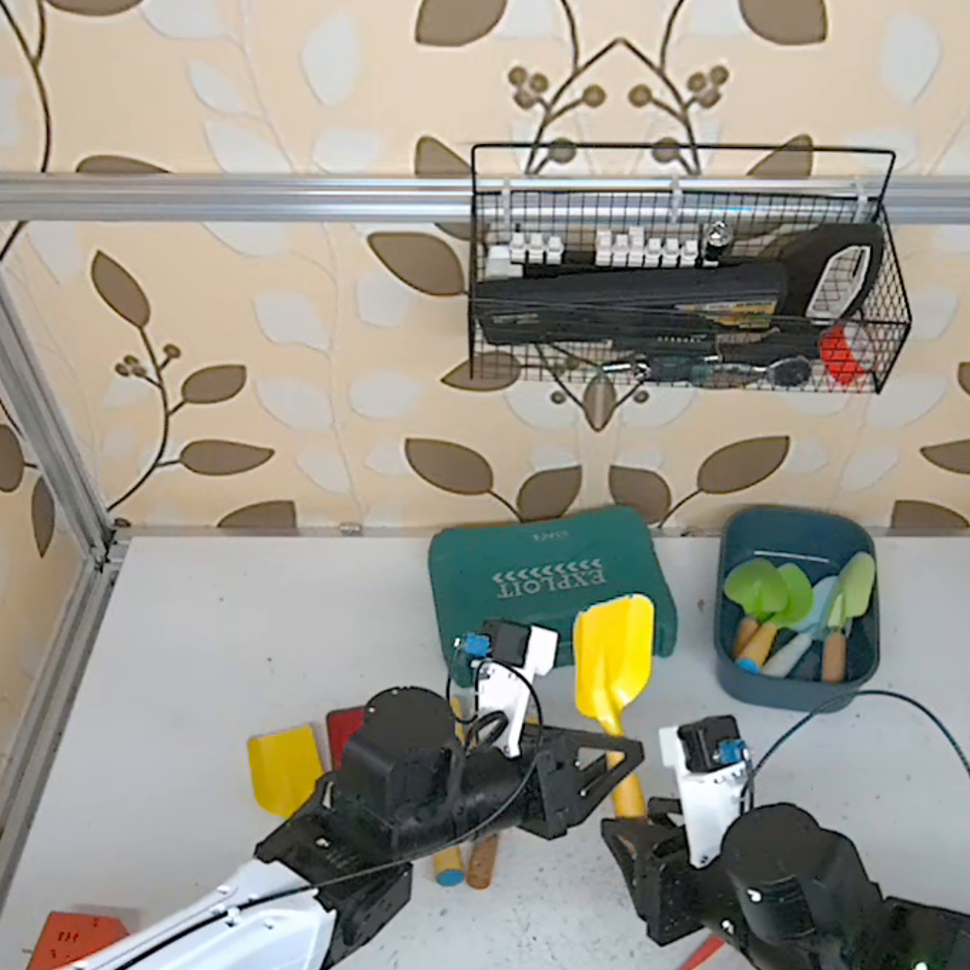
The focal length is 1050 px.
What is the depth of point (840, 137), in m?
0.911
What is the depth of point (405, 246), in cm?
97.7
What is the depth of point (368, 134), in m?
0.908
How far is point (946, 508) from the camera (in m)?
1.241
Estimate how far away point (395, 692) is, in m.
0.647
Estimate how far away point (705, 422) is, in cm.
114.4
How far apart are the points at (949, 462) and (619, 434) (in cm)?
37.6
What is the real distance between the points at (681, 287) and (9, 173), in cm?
60.9
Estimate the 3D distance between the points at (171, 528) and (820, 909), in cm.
95.4
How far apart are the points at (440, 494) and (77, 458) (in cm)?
41.0
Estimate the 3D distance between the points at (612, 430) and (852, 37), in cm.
43.6
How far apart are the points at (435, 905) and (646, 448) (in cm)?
55.2
